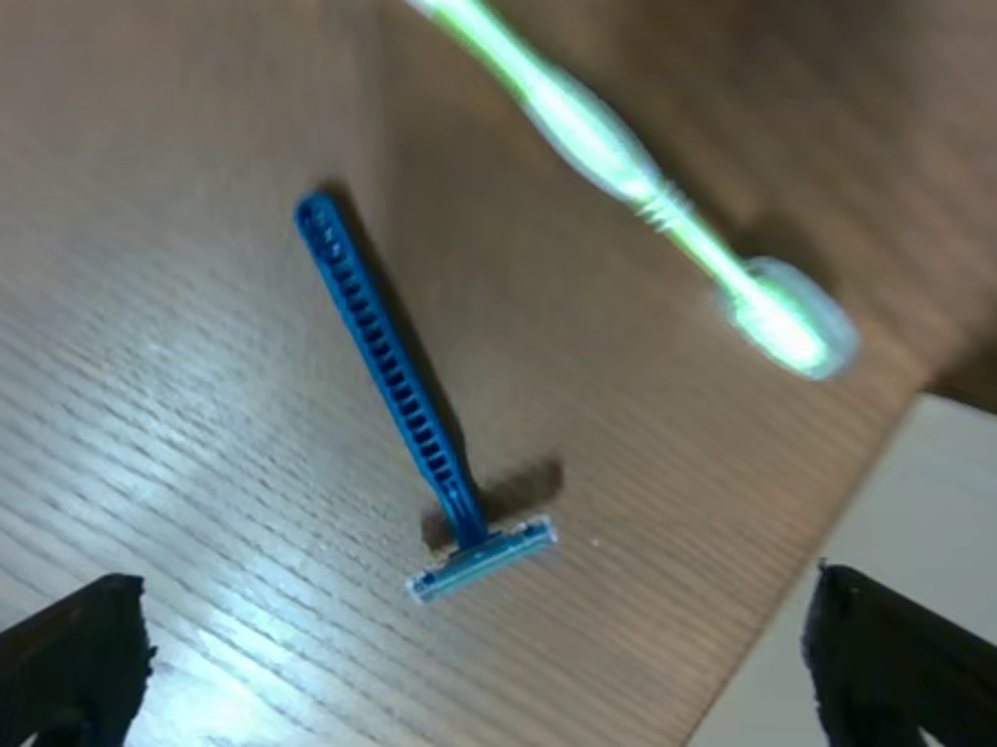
To center the gripper on the toothbrush at (781, 311), go left or right?
For the toothbrush at (781, 311), it's right.
If the gripper moves 17 centimetres in the direction it points, is it still short of the toothbrush at (781, 311), or not? (Y/N)
N
